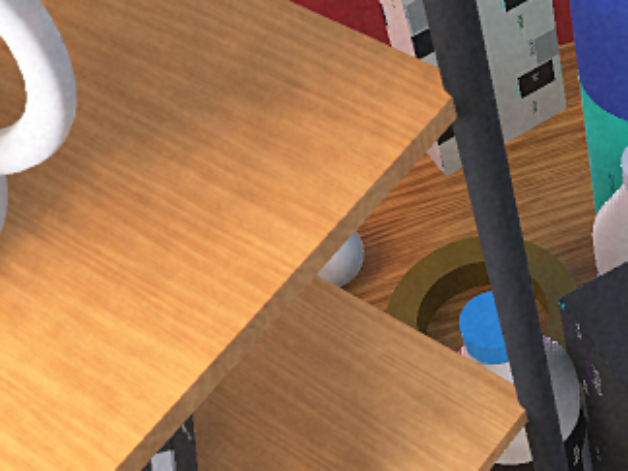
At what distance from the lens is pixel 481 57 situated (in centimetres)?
32.8

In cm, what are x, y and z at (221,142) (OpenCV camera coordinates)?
(-2.2, -2.2, 34.5)

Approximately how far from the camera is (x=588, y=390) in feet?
2.159

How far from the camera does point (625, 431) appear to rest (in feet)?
2.063

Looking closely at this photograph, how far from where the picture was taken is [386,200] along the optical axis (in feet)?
2.979

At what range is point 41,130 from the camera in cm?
30.9

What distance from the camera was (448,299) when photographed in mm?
850

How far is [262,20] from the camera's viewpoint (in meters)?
0.367

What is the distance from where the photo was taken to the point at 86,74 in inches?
14.55

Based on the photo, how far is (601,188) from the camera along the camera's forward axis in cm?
76.8
